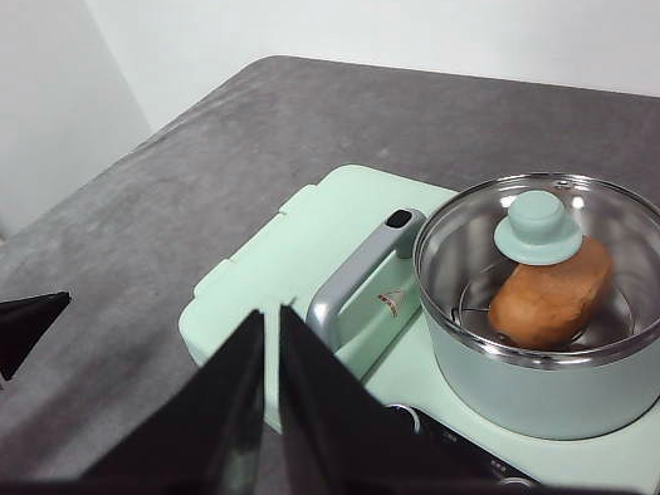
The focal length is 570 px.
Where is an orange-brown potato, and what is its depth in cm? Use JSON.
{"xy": [548, 303], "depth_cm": 34.9}
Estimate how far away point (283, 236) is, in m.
0.551
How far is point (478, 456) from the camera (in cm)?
36.7
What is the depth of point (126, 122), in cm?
173.3
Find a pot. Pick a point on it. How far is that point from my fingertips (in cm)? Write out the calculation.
Where the fingertips would meet: at (273, 327), depth ≈ 12.3 cm
Pot: at (581, 391), depth ≈ 32.3 cm
Forward = object depth - fingertip depth = 32.3 - 12.3 = 20.0 cm
Right of the fingertips ≈ 17.6 cm
Down from the fingertips ≈ 8.4 cm
Distance = √(forward² + right² + down²) = √(20.0² + 17.6² + 8.4²) = 27.9 cm
